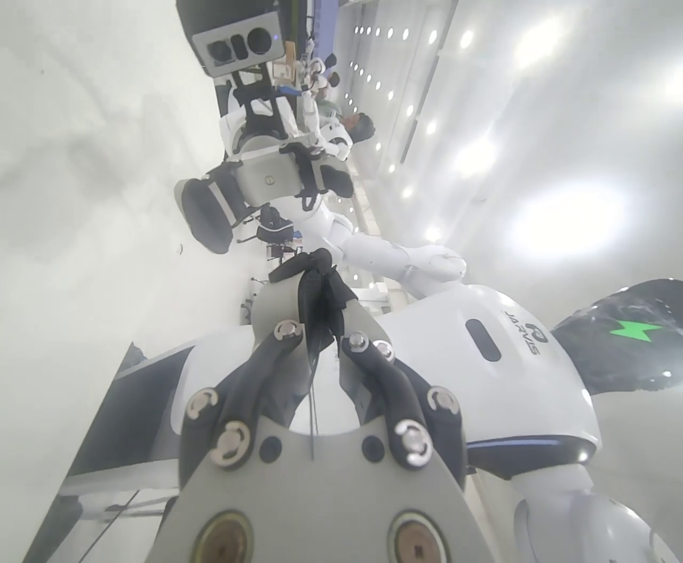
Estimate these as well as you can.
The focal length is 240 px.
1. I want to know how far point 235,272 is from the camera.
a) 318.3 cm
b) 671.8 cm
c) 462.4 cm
a
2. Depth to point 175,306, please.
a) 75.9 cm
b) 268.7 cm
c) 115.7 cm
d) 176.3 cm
d
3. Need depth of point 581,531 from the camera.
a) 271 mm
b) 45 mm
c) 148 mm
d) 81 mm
a
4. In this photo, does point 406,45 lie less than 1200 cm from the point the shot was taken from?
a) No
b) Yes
b
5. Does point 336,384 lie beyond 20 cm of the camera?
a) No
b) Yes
b
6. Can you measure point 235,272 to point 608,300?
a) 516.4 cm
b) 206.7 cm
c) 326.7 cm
c
